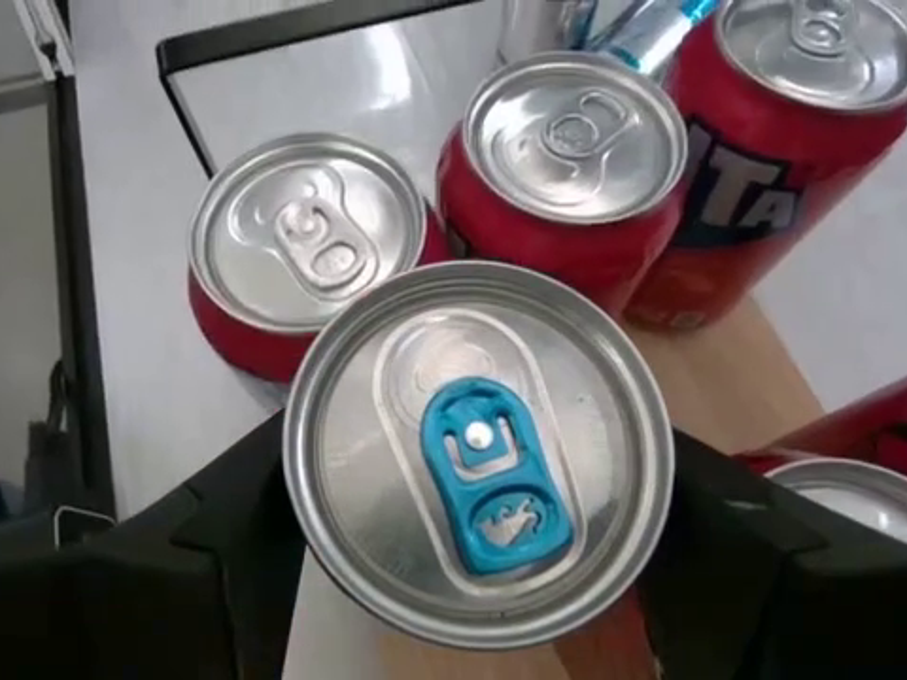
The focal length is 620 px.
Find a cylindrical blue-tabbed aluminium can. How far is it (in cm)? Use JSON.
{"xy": [647, 31], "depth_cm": 32.9}
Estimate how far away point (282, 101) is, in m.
0.381
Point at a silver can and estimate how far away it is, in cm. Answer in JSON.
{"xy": [860, 490], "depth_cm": 11.3}
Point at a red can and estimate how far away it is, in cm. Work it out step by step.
Pixel: (564, 161)
Edges: (460, 125), (679, 212)
Size in the image = √((679 − 460)² + (212 − 125)²) = 236 px
Physical size ≈ 5.8 cm
Distance = focal length × physical size ÷ size in the image = 620 × 5.8 ÷ 236 = 15.2 cm
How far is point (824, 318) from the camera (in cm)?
31.0
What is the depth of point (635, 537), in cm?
7.9
